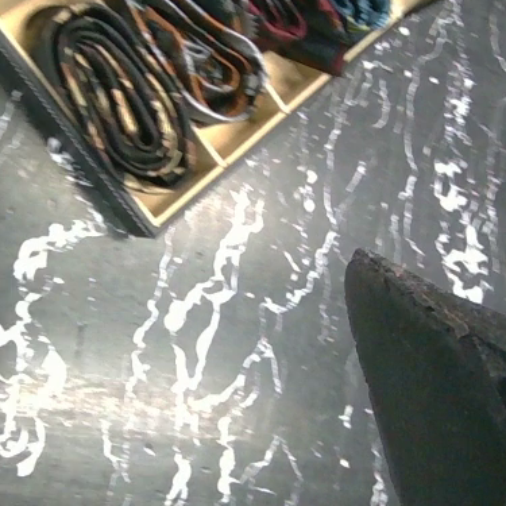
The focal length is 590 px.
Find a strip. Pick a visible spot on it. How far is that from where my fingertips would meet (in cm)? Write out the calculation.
Where the fingertips would meet: at (169, 257), depth ≈ 14.9 cm
Strip: at (119, 93), depth ≈ 32.2 cm
Forward = object depth − fingertip depth = 32.2 − 14.9 = 17.3 cm
Right of the fingertips ≈ -3.0 cm
Down from the fingertips ≈ -6.9 cm
Total distance = √(forward² + right² + down²) = √(17.3² + (-3.0)² + (-6.9)²) = 18.9 cm
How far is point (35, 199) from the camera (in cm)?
37.9
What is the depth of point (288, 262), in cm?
43.6
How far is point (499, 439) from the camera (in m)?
0.078
